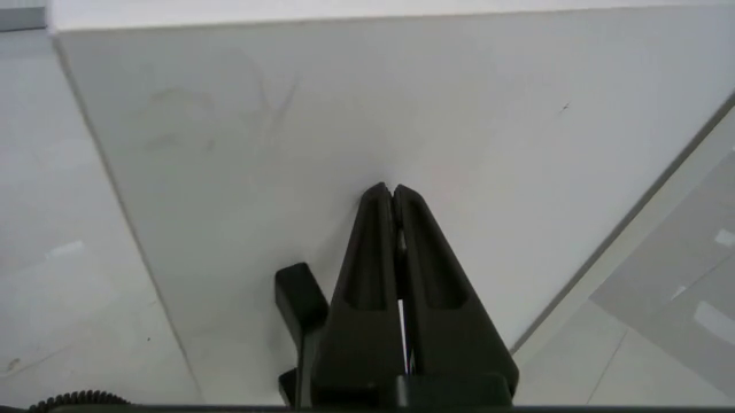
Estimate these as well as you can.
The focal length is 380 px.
Operator: The point at [616, 351] closer than the point at [85, 327]?
(A) Yes (B) No
Robot: (B)
Operator: Which would the camera see as farther away: the point at [61, 369] or the point at [146, 320]?
(A) the point at [146, 320] (B) the point at [61, 369]
Robot: (A)
Operator: So how far away from us is the point at [59, 321] in this picture?
(A) 396 millimeters (B) 686 millimeters
Robot: (B)
Operator: What's the distance to the point at [70, 306] from the camera position?
(A) 710 millimeters (B) 413 millimeters
Robot: (A)
Operator: Please report the distance between the lens and the point at [61, 269].
(A) 400 millimeters (B) 738 millimeters
Robot: (B)
Operator: The point at [61, 269] to the point at [146, 320], how far?
(A) 884 millimeters (B) 193 millimeters (C) 413 millimeters (D) 90 millimeters
Robot: (B)
Operator: Find the real distance, not the image one, between the point at [616, 351] and the point at [85, 327].
(A) 1130 millimeters (B) 2034 millimeters
Robot: (A)
